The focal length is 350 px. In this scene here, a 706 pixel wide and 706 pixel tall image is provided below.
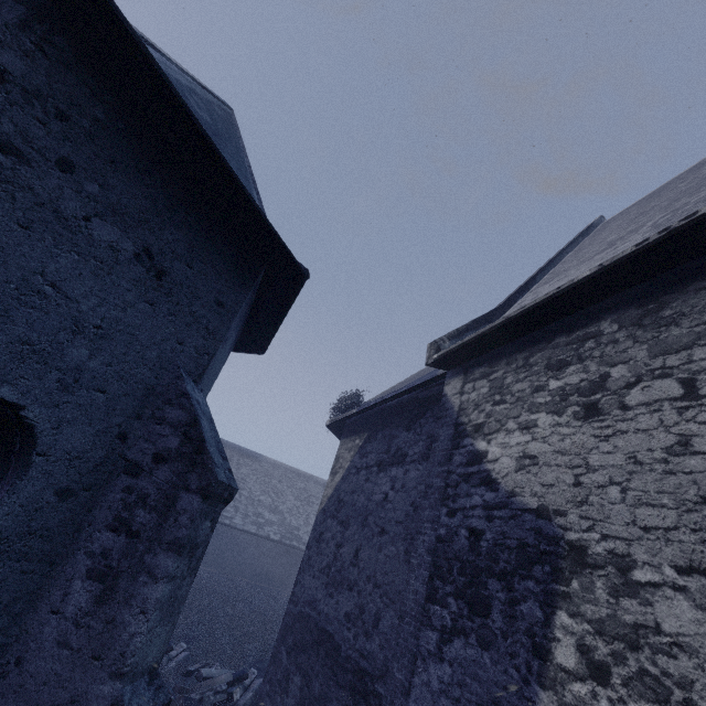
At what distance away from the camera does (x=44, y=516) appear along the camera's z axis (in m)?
3.26

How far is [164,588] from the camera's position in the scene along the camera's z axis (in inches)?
129

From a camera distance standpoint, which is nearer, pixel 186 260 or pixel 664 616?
pixel 664 616

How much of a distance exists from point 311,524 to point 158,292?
29.7 metres

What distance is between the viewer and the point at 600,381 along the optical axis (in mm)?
3391

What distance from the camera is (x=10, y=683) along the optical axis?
2.93 metres

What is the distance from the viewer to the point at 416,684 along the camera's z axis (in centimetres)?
370

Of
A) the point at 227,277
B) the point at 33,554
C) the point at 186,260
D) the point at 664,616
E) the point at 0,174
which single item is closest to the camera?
the point at 664,616

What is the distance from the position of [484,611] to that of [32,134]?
6033mm

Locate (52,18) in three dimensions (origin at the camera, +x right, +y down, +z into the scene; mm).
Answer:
(-2754, -3068, 3234)

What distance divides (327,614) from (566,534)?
608 cm

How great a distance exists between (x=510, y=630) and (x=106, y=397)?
445 centimetres

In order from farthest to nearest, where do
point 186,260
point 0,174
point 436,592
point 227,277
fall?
1. point 227,277
2. point 186,260
3. point 436,592
4. point 0,174

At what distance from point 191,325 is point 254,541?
26.3 meters

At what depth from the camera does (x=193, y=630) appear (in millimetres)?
11578

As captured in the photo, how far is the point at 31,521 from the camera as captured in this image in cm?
317

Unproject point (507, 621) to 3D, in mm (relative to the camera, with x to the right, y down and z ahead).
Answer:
(1377, 2387, 3137)

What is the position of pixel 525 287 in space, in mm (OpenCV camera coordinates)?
(3658, -1391, 7480)

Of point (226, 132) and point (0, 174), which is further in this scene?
point (226, 132)

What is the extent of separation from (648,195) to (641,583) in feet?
31.0

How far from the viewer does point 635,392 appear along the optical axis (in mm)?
3047

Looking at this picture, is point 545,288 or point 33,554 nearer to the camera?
point 33,554

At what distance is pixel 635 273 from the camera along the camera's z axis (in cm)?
338
